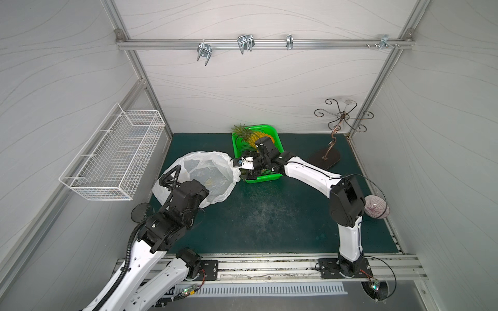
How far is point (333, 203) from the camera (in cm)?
51.3
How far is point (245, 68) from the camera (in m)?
0.938
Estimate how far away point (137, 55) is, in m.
0.869
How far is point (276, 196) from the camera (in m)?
0.965
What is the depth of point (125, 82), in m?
0.844
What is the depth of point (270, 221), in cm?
88.1
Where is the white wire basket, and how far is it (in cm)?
(110, 167), 68.9 cm
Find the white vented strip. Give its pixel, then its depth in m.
(202, 290), 0.711 m
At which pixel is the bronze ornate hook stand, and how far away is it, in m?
(330, 155), 1.072 m
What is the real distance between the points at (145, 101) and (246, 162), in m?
0.668
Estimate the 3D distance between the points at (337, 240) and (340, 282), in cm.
15.5
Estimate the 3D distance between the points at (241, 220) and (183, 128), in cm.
70.1
